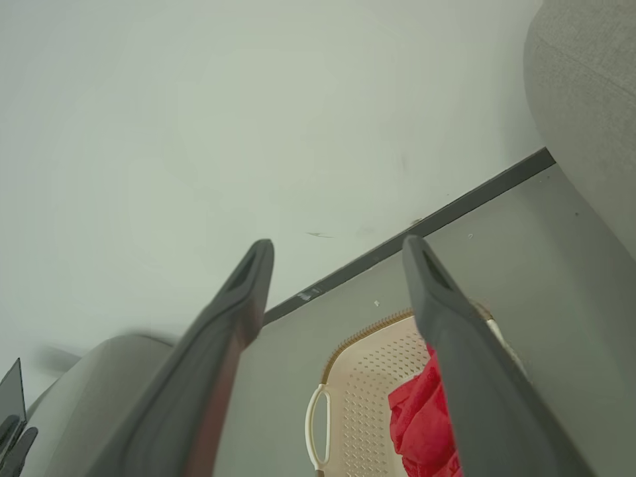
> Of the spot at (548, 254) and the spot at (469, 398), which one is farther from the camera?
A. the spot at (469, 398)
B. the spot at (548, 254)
B
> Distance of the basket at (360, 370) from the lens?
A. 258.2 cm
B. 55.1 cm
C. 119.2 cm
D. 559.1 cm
B
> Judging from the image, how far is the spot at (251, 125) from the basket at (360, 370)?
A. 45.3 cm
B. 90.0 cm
A
